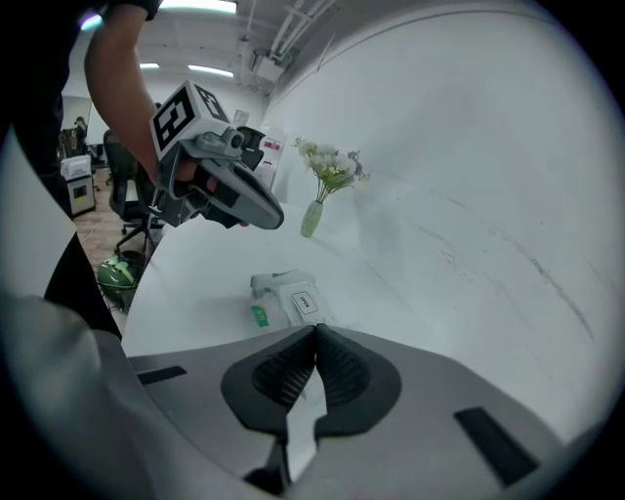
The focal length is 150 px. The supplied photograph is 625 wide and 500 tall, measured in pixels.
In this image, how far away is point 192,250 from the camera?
10.97 inches

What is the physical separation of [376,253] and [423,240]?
17.5 cm

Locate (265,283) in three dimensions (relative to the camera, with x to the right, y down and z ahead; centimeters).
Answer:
(-8.3, 5.6, 24.2)

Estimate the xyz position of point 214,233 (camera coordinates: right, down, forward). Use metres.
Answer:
(-0.272, -0.046, 0.359)

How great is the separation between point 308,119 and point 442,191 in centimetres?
136.3

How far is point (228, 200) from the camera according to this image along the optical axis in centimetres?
13.9

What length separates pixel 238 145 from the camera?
165 millimetres

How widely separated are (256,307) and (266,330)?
0.039 meters

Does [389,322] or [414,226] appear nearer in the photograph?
[389,322]

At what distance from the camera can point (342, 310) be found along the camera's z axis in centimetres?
31.4

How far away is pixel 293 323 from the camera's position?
19.2 cm

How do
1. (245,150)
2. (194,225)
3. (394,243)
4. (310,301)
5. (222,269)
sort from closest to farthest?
(310,301) < (222,269) < (194,225) < (394,243) < (245,150)

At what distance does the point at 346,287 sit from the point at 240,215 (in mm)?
323

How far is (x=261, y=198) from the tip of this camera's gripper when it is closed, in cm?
13.2

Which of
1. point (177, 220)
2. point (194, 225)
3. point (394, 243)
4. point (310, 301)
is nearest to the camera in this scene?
point (177, 220)

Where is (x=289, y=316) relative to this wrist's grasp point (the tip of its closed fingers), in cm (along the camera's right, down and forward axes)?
(-2.8, 4.1, 9.2)

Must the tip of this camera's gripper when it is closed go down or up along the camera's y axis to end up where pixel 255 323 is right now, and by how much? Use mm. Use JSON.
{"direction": "down", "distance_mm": 63}

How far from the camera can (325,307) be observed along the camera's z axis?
0.239 metres

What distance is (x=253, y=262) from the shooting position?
333 mm

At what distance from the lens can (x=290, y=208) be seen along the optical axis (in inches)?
31.82

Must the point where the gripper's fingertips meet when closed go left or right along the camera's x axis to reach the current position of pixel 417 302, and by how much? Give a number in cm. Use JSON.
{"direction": "right", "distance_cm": 33.0}

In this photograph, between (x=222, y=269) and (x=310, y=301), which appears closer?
(x=310, y=301)

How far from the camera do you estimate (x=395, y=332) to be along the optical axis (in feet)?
1.012

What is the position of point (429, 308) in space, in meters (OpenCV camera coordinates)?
(0.346, 0.173, 0.364)

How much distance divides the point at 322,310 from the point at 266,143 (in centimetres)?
200.3

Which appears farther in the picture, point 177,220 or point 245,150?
point 245,150

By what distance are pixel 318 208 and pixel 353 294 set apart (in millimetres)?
310
